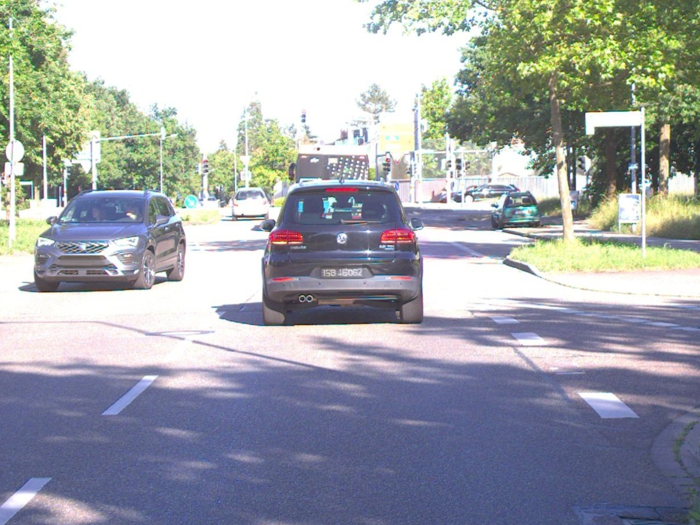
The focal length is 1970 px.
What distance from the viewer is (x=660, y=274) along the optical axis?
34225 mm

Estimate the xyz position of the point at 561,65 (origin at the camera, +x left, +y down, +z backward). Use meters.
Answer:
(-4.22, -3.91, -39.25)

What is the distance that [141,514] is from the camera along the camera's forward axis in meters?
9.62

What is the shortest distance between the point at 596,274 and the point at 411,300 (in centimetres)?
1424

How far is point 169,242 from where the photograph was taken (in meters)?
31.7

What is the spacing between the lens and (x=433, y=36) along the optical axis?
42762 mm

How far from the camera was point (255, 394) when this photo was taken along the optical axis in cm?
1519

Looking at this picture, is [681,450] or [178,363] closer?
[681,450]

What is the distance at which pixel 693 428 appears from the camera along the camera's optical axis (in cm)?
1312

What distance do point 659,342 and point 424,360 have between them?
2933 millimetres

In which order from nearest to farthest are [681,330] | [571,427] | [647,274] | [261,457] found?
[261,457]
[571,427]
[681,330]
[647,274]

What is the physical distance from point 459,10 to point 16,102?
2740 cm

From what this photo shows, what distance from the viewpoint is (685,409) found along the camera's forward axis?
1413 cm

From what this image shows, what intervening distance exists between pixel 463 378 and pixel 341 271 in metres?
5.25

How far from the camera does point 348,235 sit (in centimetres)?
2151

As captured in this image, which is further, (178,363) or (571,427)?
(178,363)

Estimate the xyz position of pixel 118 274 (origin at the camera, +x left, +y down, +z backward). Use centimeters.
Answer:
(368, 20, -3152)

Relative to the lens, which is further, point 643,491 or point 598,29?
point 598,29

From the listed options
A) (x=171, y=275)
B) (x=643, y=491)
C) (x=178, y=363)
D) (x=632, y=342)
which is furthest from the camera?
(x=171, y=275)

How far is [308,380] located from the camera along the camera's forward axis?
16224mm

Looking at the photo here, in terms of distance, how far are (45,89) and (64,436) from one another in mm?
53312

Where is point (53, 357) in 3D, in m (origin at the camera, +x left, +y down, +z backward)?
(2.84, 0.91, -18.96)

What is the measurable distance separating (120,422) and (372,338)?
7.76 m
